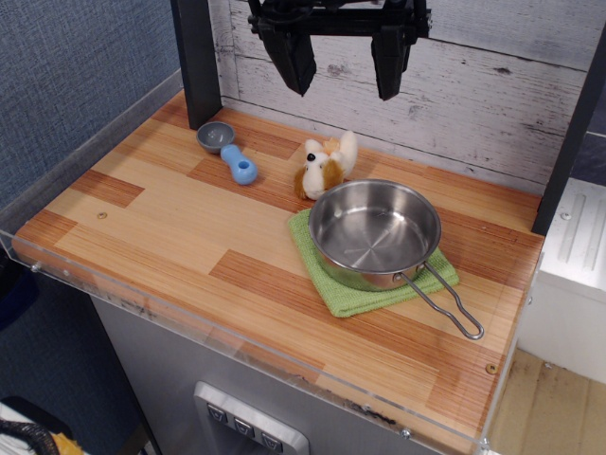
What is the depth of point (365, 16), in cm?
29.9
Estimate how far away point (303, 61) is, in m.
0.341
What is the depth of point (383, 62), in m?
0.302
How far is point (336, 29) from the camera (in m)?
0.308
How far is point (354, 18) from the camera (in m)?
0.300
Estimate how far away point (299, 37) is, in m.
0.335
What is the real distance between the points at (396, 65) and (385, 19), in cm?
2.5
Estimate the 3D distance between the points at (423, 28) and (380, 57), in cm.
2.6
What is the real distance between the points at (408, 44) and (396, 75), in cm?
1.7
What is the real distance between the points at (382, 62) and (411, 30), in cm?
2.2
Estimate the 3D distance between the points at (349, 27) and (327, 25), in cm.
1.3
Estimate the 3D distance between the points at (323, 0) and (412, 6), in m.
0.044
